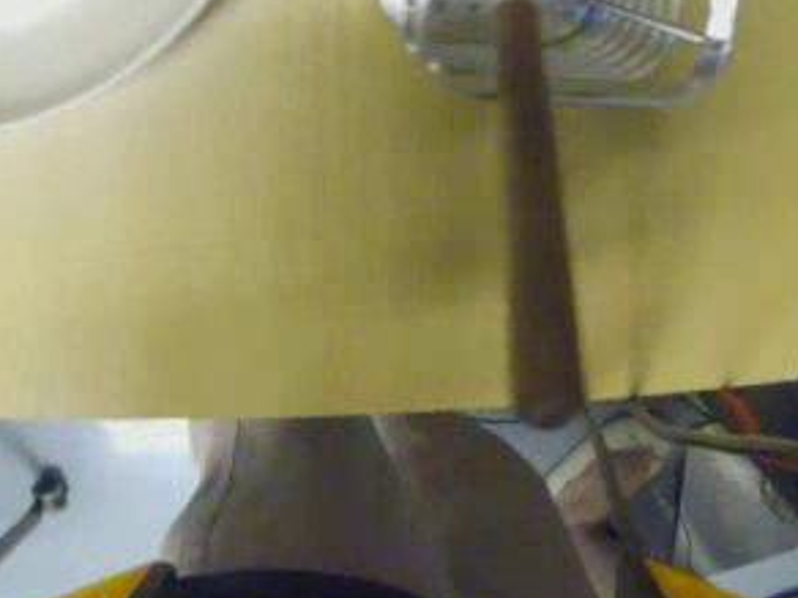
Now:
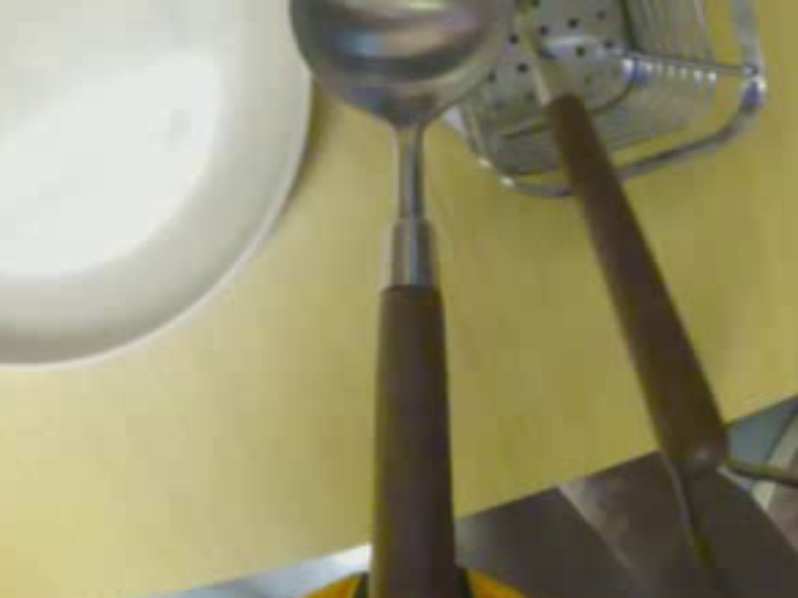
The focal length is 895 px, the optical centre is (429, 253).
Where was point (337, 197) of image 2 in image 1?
[239, 45]
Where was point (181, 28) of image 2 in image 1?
out of view
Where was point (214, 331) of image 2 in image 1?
[51, 151]
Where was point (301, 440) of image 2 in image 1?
[97, 290]
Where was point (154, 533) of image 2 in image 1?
out of view
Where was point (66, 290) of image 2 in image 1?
out of view
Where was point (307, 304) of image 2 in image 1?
[155, 149]
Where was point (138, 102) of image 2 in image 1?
out of view
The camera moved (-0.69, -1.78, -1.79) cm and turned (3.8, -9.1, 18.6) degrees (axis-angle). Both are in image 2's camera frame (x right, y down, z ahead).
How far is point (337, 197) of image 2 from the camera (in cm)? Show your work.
In image 1: (239, 45)
Lens distortion: too large to triangulate
Estimated depth: about 30.9 cm
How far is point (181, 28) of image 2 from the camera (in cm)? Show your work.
In image 1: out of view, so can't triangulate
Estimated depth: about 27.8 cm
